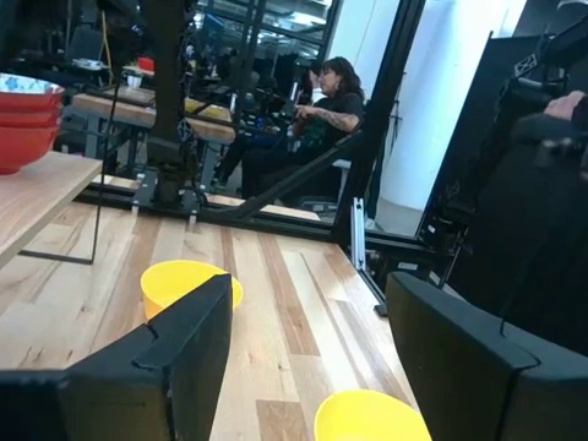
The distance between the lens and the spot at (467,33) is 351 cm.
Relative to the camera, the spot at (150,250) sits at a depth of 62 cm.
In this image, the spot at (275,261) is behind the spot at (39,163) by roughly 28 cm.
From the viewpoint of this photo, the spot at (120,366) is 6 cm away.
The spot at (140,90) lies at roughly 233 cm from the camera.
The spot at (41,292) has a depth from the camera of 45 cm.
